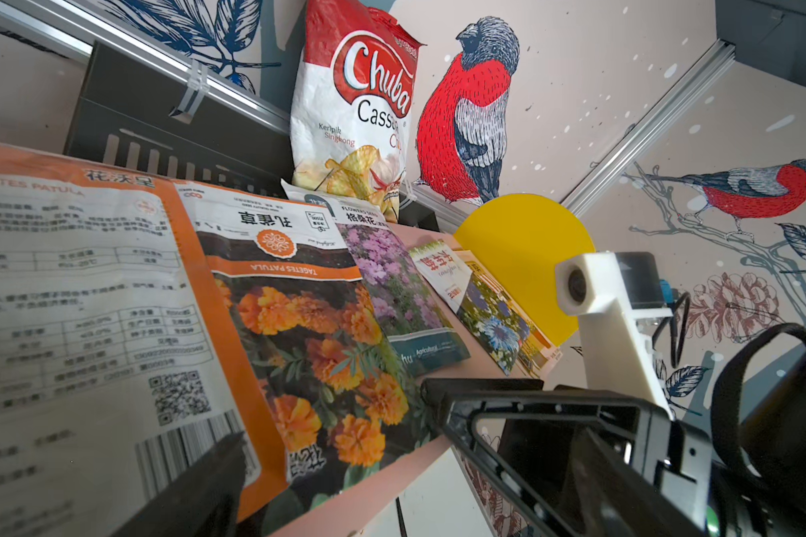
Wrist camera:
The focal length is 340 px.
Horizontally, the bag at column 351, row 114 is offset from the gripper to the left.
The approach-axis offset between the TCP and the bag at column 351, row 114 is 27.0 cm.
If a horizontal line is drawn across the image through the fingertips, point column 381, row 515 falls below it.
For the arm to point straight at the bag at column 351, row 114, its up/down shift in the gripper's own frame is 5.5 cm up.
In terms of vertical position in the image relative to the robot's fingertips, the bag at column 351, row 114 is further up.
